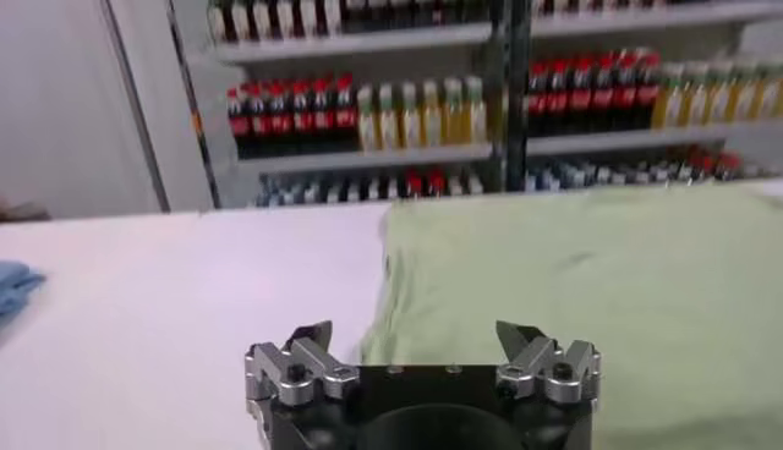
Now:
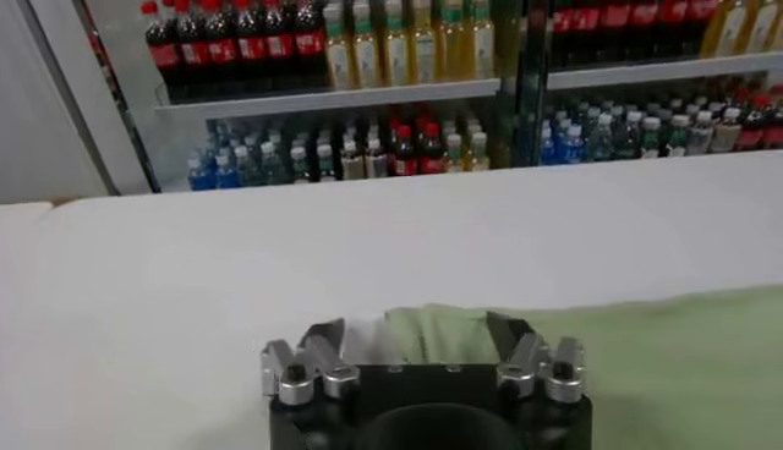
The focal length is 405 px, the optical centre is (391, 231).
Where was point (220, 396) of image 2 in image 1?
[312, 276]
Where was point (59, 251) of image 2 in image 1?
[213, 230]
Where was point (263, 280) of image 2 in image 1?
[327, 240]
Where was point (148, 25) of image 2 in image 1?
[230, 104]
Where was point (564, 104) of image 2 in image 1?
[549, 165]
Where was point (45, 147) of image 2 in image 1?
[125, 195]
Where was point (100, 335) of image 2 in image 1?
[250, 259]
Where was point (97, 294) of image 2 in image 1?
[242, 245]
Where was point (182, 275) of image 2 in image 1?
[284, 239]
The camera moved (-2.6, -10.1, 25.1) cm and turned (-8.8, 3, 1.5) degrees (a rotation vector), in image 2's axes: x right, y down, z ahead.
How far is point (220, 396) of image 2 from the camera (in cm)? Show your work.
In image 1: (312, 276)
Lens distortion: small
Corrected for the turn = (312, 276) rotated by (8.8, -3, -1.5) degrees = (291, 216)
Disparity in y = 216 - 396 = -180 px
Pixels from centre = 216 - 231 = -15 px
Depth = (focal length × move down - pixels from centre × move ahead) / disparity = (405 × (-10.1) - (-15) × 25.1) / (-180) = (-4090.5 - (-376.5)) / (-180) = -3714 / (-180) = 20.6 cm
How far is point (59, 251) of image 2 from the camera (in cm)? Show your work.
In image 1: (213, 230)
Lens distortion: small
Corrected for the turn = (213, 230) rotated by (8.8, -3, -1.5) degrees = (184, 172)
Disparity in x = 184 - 59 = 125 px
Pixels from centre = 184 - 391 = -207 px
Depth = (focal length × move right - pixels from centre × move ahead) / disparity = (405 × (-2.6) - (-207) × 25.1) / 125 = (-1053 - (-5195.7)) / 125 = 4142.7 / 125 = 33.1 cm
